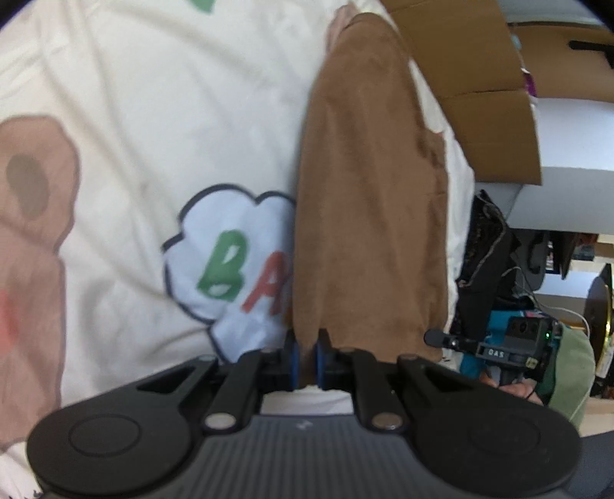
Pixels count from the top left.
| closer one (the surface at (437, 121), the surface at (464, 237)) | The surface at (437, 121). |
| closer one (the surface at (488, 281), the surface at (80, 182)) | The surface at (80, 182). |
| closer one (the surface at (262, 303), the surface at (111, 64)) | The surface at (111, 64). |
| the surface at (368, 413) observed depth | 6.2 cm. |
